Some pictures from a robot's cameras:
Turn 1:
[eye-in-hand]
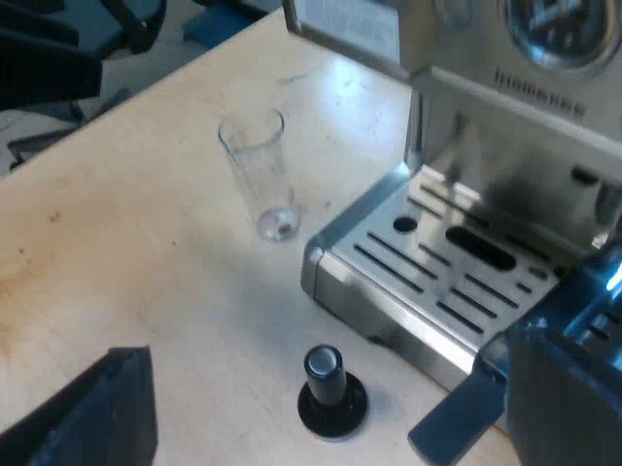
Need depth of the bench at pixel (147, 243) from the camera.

55.6 cm

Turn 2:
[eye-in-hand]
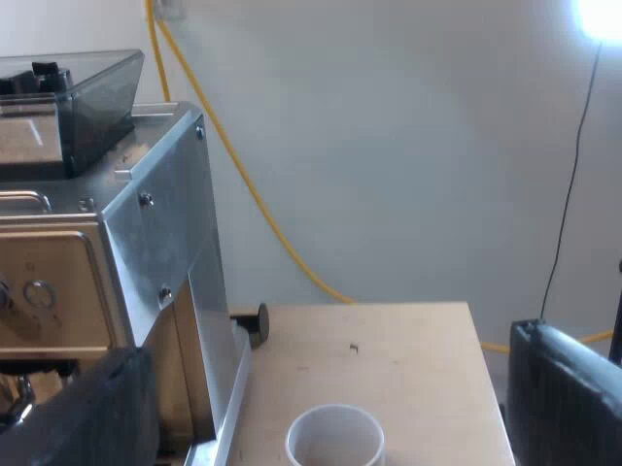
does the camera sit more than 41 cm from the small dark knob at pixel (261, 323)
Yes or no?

Yes

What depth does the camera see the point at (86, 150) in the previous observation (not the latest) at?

65.4 cm

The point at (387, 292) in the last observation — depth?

130.1 cm

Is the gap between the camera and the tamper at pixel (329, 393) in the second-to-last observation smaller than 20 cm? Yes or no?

No

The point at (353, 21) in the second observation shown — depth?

110.8 cm

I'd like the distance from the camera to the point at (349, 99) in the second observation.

115.3 cm

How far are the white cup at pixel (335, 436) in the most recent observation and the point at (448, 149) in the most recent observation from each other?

76.1 cm

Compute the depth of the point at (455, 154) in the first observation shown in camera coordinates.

45.4 cm

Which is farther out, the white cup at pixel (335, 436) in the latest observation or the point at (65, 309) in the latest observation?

The white cup at pixel (335, 436) in the latest observation

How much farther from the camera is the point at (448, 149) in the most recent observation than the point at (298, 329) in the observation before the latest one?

68.6 cm

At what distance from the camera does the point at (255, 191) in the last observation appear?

123.2 cm

